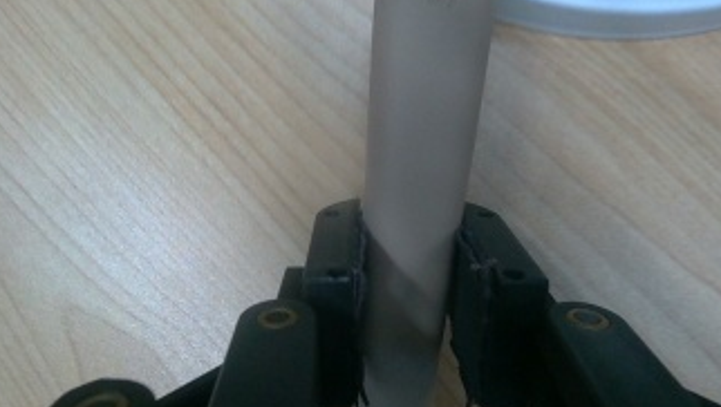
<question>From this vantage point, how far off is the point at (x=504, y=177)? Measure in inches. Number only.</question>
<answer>5.0</answer>
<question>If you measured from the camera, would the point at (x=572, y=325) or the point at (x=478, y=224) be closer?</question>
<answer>point at (x=572, y=325)</answer>
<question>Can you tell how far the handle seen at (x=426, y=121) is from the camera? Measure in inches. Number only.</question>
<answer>2.9</answer>
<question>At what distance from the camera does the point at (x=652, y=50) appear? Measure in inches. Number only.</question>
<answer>5.2</answer>
